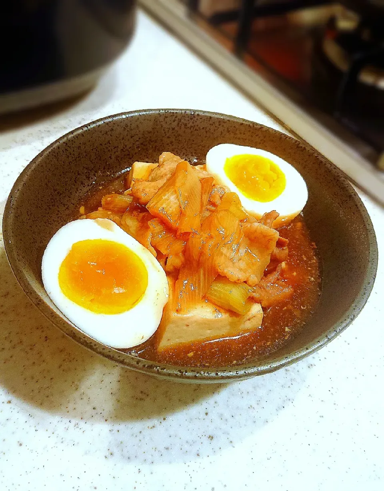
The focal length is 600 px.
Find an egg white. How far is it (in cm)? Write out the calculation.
Pixel: (107, 323)
Endpoints: (58, 231), (150, 336)
Size in pixels = √((150 - 58)² + (336 - 231)²) = 140 px
Physical size ≈ 5.3 cm
Distance from the camera = focal length · physical size / size in pixels = 600 · 5.3 / 140 = 22.7 cm
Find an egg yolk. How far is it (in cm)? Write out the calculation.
Pixel: (103, 276)
Endpoints: (60, 266), (145, 286)
Size in pixels = √((145 - 60)² + (286 - 266)²) = 87 px
Physical size ≈ 3.3 cm
Distance from the camera = focal length · physical size / size in pixels = 600 · 3.3 / 87 = 22.8 cm
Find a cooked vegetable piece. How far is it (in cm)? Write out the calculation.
Pixel: (203, 258)
Endpoints: (178, 310), (227, 210)
Size in pixels = √((227 - 178)² + (310 - 210)²) = 111 px
Physical size ≈ 4.3 cm
Distance from the camera = focal length · physical size / size in pixels = 600 · 4.3 / 111 = 23.2 cm
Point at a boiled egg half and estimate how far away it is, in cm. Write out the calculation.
Pixel: (105, 282)
Endpoints: (57, 232), (154, 332)
Size in pixels = √((154 - 57)² + (332 - 232)²) = 139 px
Physical size ≈ 5.3 cm
Distance from the camera = focal length · physical size / size in pixels = 600 · 5.3 / 139 = 22.9 cm
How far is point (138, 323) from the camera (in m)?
0.224
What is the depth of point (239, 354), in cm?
23.7
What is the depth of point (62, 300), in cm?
21.9
